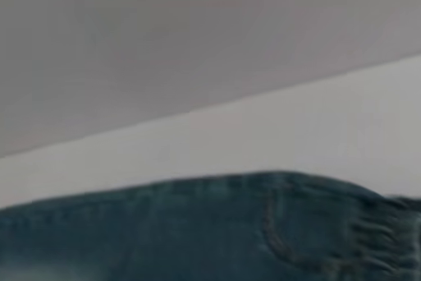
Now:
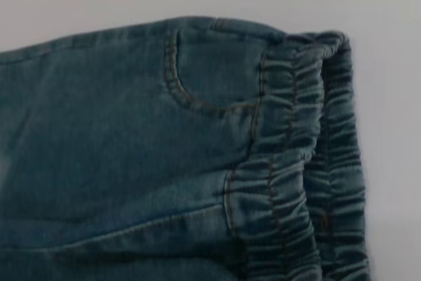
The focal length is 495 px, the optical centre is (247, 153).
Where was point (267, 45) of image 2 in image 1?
[362, 206]
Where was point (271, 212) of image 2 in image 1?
out of view
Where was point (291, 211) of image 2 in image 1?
out of view
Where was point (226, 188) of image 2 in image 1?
out of view
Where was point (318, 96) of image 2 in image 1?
[417, 263]
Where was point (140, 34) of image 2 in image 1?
[237, 184]
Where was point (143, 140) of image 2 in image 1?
out of view
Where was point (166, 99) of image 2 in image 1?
[263, 250]
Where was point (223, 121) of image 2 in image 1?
[321, 276]
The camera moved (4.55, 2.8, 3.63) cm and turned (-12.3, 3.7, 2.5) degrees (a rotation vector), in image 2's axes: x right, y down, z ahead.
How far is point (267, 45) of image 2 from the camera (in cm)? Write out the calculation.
In image 1: (362, 206)
Lens distortion: small
Without the rotation = (362, 206) rotated by (12.3, -3.7, -2.5) degrees = (329, 95)
Shift in x = 329 - 267 = 62 px
Pixels from centre = 329 - 247 = 82 px
Depth = (focal length × move right - pixels from centre × move ahead) / shift = (495 × 4.55 - 82 × 3.63) / 62 = (2252.25 - 297.66) / 62 = 1954.59 / 62 = 31.5 cm
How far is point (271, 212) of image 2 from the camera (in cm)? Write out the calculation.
In image 1: out of view, so can't triangulate
Depth by eye ≈ 25.9 cm
